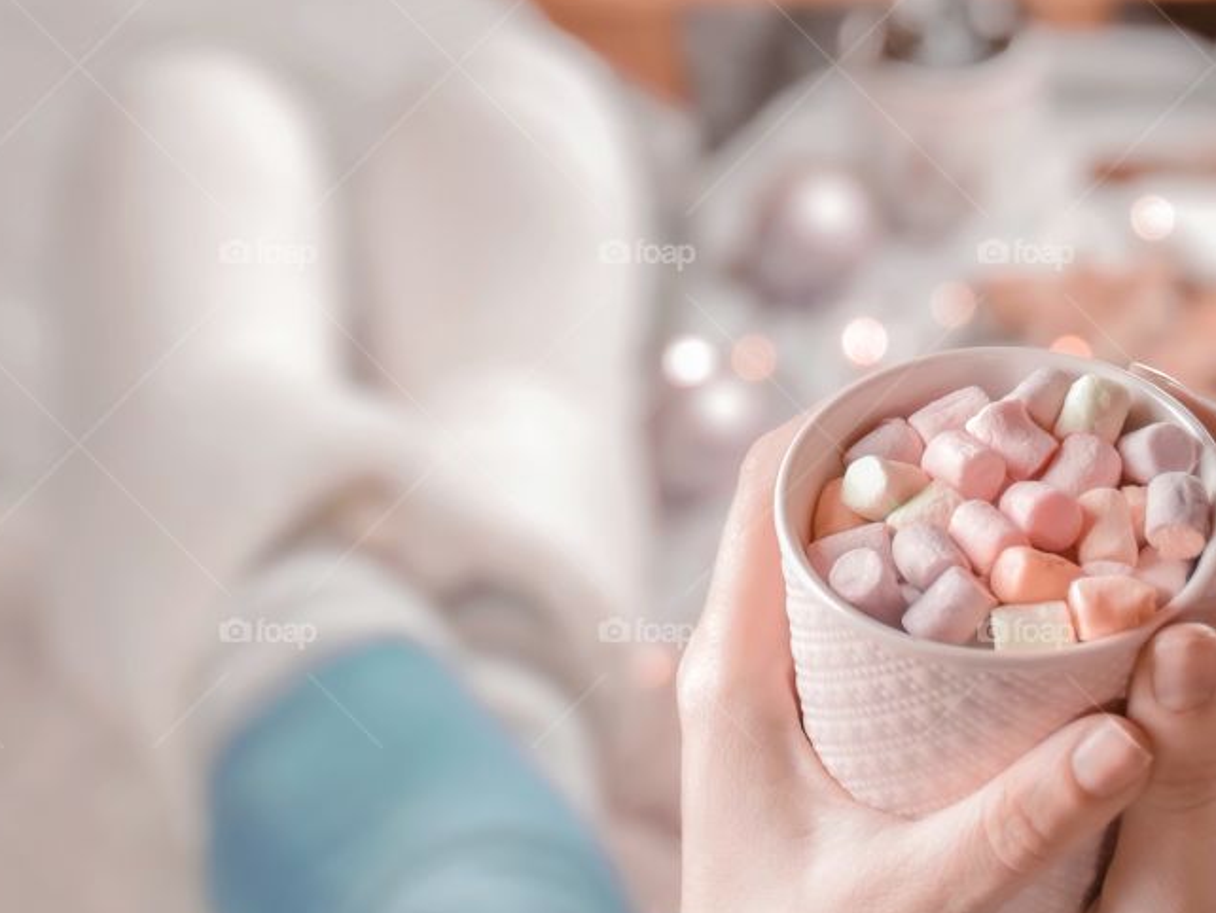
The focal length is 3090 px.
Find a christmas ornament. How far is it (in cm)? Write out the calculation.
Location: (809, 233)
Edges: (764, 298), (855, 169)
Apparent size = √((855 − 764)² + (298 − 169)²) = 158 px
True size ≈ 6.0 cm
Depth = focal length × true size / apparent size = 3090 × 6.0 / 158 = 117.3 cm
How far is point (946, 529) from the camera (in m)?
0.54
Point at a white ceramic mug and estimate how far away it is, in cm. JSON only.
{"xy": [1023, 698], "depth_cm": 52.7}
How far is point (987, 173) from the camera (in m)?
1.18
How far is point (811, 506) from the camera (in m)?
0.56
